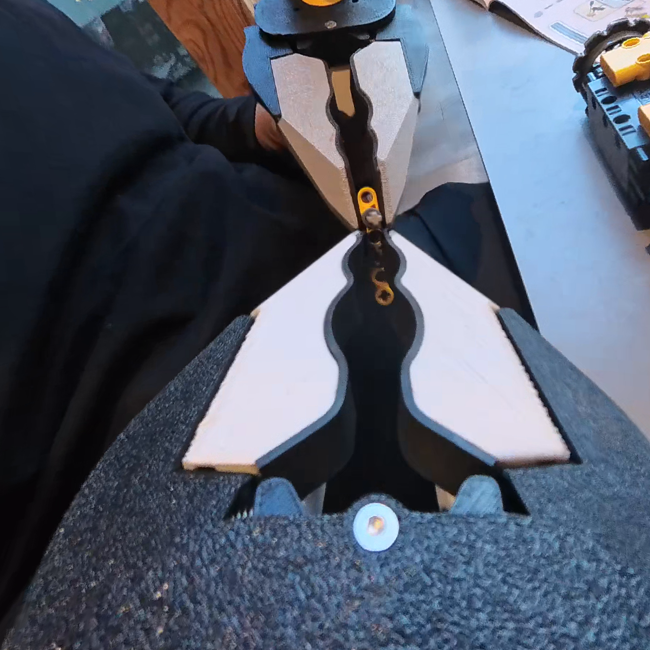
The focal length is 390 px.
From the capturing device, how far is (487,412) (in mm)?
71

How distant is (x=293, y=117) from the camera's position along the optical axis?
165 mm

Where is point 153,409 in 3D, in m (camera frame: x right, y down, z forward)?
(-0.030, 0.014, 0.080)

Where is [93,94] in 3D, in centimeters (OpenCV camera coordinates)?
(-12.7, -13.1, 22.5)

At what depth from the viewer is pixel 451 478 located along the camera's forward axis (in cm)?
7.2

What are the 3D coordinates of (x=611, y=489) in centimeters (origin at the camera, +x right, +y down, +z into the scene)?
(4.4, 2.5, 5.8)

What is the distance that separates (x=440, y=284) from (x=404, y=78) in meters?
0.120

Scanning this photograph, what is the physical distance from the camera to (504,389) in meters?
0.074

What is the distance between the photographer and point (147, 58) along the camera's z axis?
11.979ft

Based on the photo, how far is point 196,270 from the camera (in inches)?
6.50

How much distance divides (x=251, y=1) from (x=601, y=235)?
98.9 centimetres

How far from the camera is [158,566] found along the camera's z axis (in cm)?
5.6

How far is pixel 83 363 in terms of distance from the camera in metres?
0.150

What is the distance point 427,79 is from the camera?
321 millimetres
